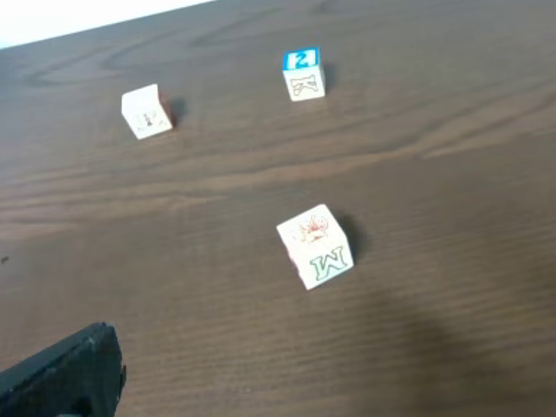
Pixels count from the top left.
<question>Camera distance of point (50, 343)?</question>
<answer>11.4 inches</answer>
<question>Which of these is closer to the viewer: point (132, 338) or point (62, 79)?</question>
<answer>point (132, 338)</answer>
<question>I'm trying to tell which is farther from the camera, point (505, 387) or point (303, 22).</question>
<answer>point (303, 22)</answer>
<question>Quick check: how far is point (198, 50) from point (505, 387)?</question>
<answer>16.6 inches</answer>
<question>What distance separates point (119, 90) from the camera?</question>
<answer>18.6 inches</answer>
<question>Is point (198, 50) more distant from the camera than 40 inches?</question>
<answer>nope</answer>
